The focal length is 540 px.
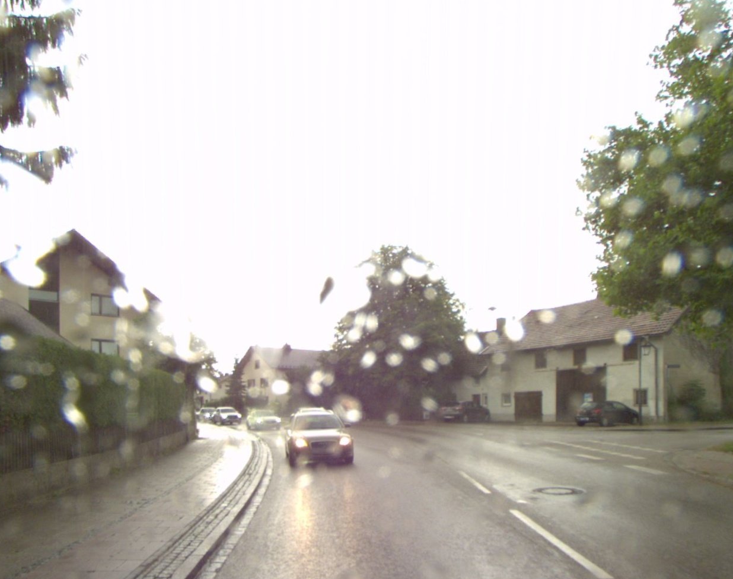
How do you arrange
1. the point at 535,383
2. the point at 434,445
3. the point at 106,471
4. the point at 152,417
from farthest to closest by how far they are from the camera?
the point at 535,383 > the point at 434,445 > the point at 152,417 > the point at 106,471

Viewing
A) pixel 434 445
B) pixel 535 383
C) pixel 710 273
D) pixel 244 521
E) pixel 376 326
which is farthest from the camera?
pixel 376 326

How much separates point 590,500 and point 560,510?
930mm

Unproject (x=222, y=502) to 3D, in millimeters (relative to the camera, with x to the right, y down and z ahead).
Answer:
(-2448, 3517, 8415)

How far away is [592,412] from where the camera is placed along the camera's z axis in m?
29.7

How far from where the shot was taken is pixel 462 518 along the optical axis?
7.32 meters

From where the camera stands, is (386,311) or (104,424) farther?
(386,311)

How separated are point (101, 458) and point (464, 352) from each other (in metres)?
40.9

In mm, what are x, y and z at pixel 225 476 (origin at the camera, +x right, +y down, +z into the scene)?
(-3291, 4263, 11743)

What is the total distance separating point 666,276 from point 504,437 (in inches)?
492

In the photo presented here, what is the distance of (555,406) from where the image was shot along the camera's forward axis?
37.3 metres

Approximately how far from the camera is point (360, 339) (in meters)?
45.4

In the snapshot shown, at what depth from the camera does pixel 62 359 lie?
9089 millimetres

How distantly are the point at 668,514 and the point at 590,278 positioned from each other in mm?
10661

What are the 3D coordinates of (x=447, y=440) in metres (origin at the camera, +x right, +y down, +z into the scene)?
(3.42, 6.39, 22.49)

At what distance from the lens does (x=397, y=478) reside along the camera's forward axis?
38.0ft

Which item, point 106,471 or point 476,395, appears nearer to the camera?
point 106,471

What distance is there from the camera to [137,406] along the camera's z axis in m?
12.9

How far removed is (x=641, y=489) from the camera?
9206 millimetres

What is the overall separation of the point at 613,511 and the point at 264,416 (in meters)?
31.8

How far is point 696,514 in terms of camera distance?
7189 mm

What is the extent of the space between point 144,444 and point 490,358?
3313 centimetres

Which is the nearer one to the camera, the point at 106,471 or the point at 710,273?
the point at 106,471
